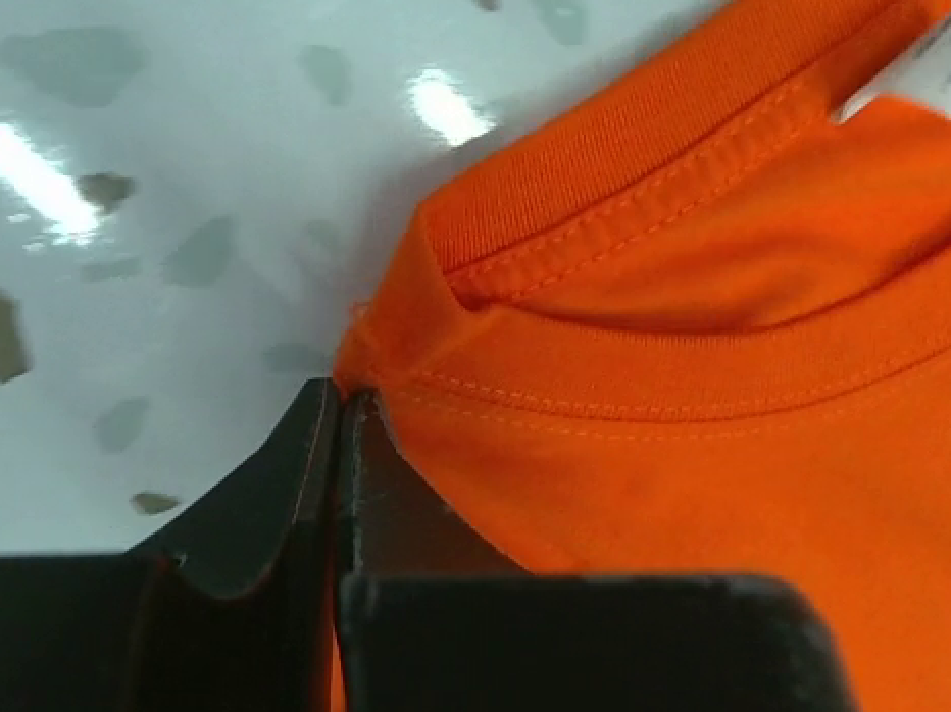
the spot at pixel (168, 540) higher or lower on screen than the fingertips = lower
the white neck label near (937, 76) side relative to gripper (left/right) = right
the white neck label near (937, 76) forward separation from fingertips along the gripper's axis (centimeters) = 3.8
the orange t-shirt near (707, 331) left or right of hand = right
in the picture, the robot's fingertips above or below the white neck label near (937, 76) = below
